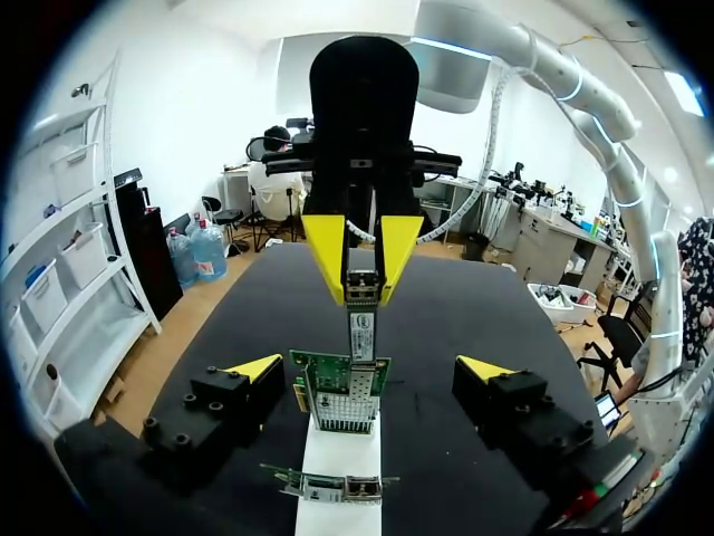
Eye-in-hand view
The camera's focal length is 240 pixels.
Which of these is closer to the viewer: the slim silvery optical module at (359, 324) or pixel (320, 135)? slim silvery optical module at (359, 324)
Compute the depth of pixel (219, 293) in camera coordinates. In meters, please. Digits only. 1.505
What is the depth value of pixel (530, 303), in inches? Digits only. 18.1
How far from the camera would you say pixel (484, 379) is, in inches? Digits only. 3.1
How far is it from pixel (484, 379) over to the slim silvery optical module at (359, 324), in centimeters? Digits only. 6.8
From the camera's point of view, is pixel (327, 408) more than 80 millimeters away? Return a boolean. True
